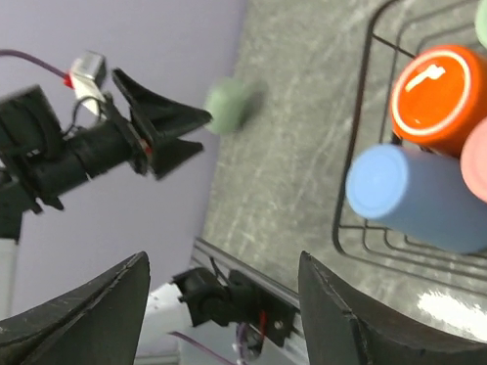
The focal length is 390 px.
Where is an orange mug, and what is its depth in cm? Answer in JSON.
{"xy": [453, 85], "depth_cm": 30.2}
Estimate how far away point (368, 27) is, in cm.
51.6
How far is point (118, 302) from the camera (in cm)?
11.3
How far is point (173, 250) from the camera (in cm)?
90.2
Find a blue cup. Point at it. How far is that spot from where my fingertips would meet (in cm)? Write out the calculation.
Where the fingertips would meet: pixel (221, 263), depth ≈ 14.9 cm
Blue cup: pixel (409, 190), depth ≈ 27.9 cm
Ahead = object depth - fingertip depth = 27.9 - 14.9 = 13.0 cm
Right of the fingertips ≈ 13.2 cm
Down from the fingertips ≈ -3.7 cm
Distance = √(ahead² + right² + down²) = √(13.0² + 13.2² + (-3.7)²) = 18.9 cm
